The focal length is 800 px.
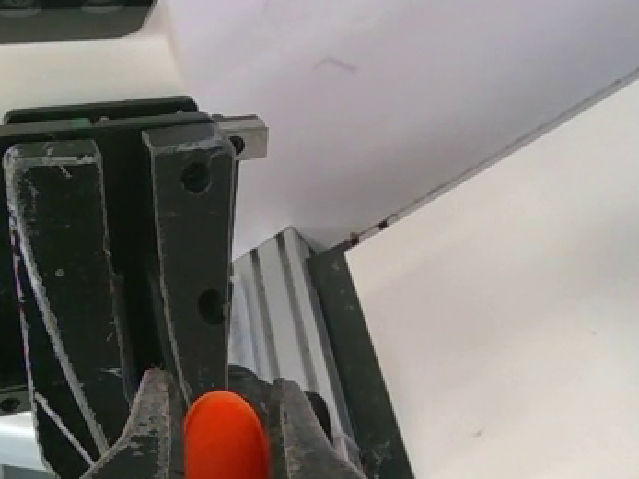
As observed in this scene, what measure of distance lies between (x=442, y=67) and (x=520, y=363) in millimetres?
310

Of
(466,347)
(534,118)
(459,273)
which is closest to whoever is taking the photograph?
(466,347)

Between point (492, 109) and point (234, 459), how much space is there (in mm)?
661

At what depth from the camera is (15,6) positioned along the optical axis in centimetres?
17.8

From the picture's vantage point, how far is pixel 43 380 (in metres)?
0.186

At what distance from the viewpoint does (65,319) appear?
184mm

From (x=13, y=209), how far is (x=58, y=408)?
51 millimetres

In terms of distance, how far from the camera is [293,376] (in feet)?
1.920

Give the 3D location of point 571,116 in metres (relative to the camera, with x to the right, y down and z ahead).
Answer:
(0.178, -0.086, 0.595)

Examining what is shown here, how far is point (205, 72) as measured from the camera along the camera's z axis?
2.190 ft

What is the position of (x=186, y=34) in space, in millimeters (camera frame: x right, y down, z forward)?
(-108, -164, 645)

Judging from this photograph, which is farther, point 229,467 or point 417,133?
point 417,133

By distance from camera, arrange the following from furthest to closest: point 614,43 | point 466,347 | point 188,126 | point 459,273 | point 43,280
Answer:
point 614,43, point 459,273, point 466,347, point 188,126, point 43,280

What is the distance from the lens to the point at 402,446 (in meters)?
0.499

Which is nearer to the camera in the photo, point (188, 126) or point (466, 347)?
point (188, 126)

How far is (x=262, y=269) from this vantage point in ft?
2.243

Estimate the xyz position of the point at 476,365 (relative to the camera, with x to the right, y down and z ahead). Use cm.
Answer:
(9.7, 8.0, 50.6)

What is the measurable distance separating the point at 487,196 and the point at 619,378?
0.599ft

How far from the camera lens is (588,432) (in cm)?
44.1

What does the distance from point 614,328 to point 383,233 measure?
0.206 m

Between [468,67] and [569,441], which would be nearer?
[569,441]

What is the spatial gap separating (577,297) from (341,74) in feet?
0.969

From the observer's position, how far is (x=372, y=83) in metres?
0.701
